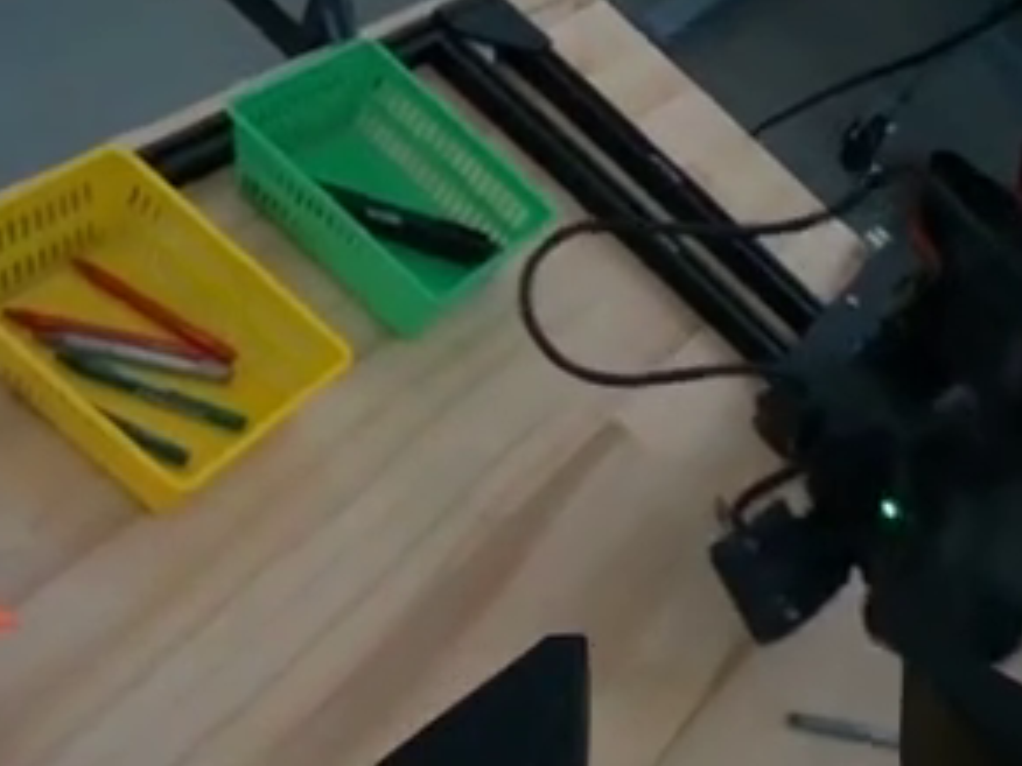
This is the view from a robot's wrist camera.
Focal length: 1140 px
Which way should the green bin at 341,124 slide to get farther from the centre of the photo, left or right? Left
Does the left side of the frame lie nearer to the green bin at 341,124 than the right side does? Yes
